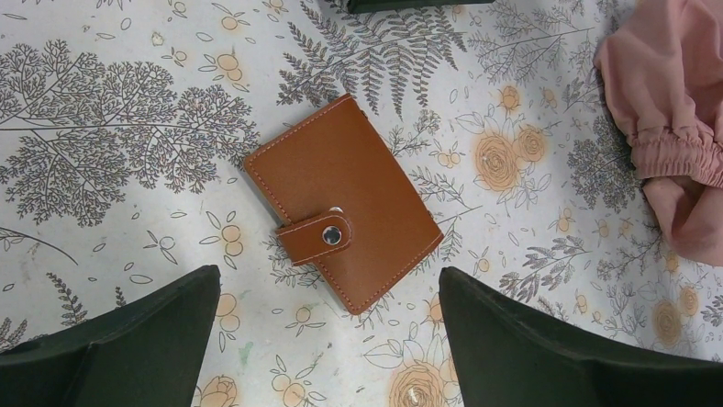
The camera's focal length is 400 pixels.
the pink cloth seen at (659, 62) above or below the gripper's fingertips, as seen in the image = above
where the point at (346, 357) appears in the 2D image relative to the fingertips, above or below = below
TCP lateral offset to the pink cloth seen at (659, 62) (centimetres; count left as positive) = -26.2
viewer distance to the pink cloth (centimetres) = 31.4
